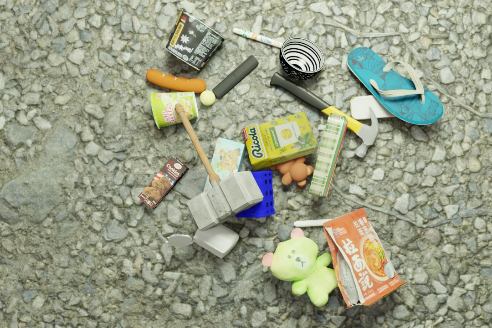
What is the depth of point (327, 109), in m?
1.099
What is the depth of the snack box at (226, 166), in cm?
111.4
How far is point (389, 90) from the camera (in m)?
1.053
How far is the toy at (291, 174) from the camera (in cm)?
111.6
